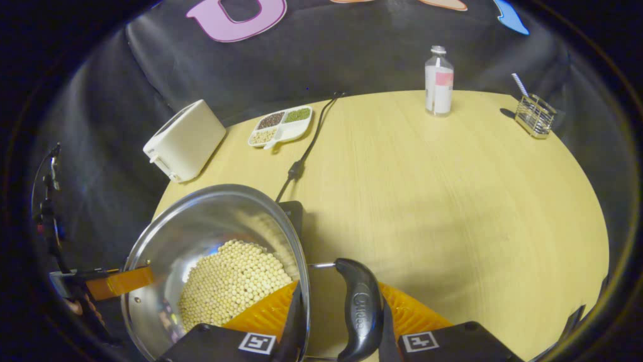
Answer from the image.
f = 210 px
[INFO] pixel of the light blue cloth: Light blue cloth not visible.
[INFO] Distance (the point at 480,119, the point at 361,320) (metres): 0.53
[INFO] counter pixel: 447,184
